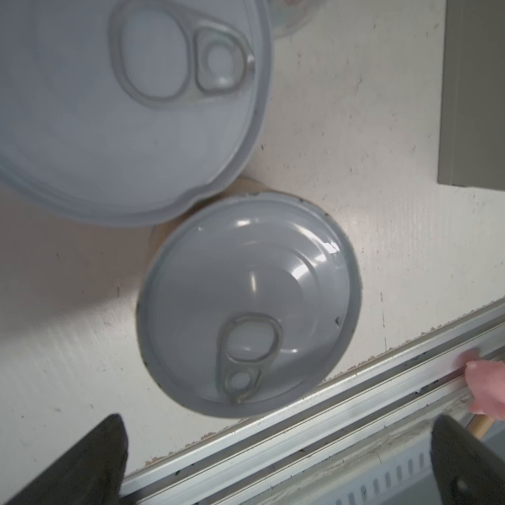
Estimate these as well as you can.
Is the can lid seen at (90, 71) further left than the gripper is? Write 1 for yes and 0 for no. 1
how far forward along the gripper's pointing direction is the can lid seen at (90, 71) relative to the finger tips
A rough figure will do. 0.02m
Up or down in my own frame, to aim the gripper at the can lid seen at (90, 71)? up
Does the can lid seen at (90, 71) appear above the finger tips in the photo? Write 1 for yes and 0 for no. 1
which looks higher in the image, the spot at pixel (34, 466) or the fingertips the fingertips
